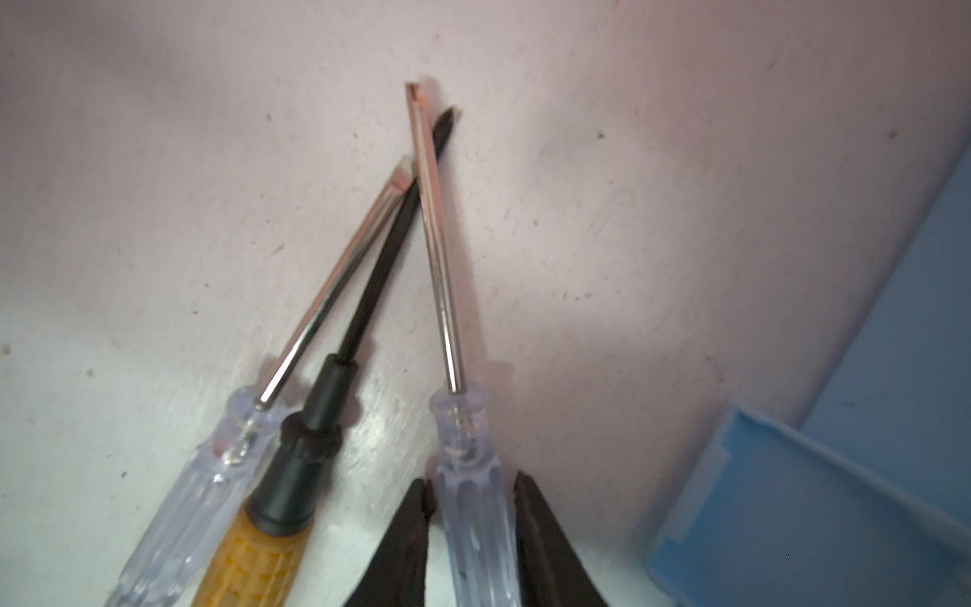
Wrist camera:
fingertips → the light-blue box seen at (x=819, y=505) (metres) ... 0.078
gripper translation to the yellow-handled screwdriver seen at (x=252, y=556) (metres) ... left by 0.052; down by 0.002; back by 0.013
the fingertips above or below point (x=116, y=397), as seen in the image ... below
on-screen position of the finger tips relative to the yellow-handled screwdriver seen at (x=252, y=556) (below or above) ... above
